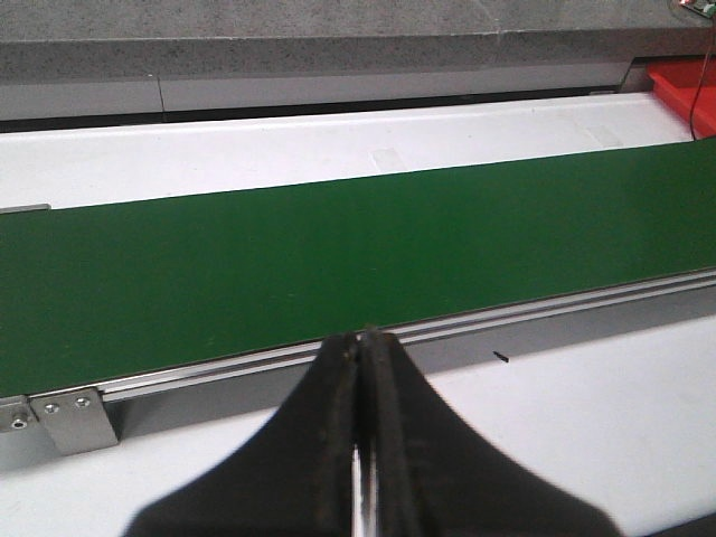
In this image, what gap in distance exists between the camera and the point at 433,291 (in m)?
0.378

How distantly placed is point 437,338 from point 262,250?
0.450 feet

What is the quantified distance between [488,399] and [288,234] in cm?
19.0

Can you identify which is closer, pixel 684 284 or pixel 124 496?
pixel 124 496

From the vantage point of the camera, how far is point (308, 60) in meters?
0.583

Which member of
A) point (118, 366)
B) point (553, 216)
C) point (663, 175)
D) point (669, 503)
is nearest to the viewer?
point (118, 366)

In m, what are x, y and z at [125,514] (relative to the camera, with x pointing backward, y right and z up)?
(-0.324, -0.137, -0.159)

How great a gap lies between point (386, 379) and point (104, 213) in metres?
0.359

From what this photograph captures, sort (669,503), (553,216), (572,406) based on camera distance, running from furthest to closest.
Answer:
(553,216)
(572,406)
(669,503)

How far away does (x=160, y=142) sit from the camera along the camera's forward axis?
57.0cm

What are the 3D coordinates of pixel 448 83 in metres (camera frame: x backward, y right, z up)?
(-0.666, 0.108, 0.194)

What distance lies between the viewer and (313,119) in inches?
24.90

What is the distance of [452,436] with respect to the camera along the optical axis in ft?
0.254

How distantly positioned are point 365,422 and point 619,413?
1.199ft

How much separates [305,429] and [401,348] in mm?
34

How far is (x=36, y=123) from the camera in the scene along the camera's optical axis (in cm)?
56.7

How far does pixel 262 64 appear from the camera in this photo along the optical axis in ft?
1.882

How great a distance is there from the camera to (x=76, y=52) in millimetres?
516

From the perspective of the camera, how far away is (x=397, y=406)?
85 millimetres

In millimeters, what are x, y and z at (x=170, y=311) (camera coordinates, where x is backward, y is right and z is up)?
(-344, -118, -42)

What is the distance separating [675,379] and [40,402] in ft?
1.432
